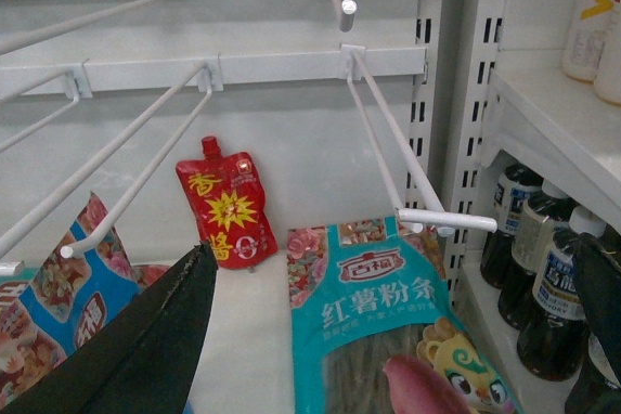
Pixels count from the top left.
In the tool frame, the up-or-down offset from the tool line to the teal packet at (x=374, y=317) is 11.3 inches down.
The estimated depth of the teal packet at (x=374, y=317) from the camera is 17.3 inches.
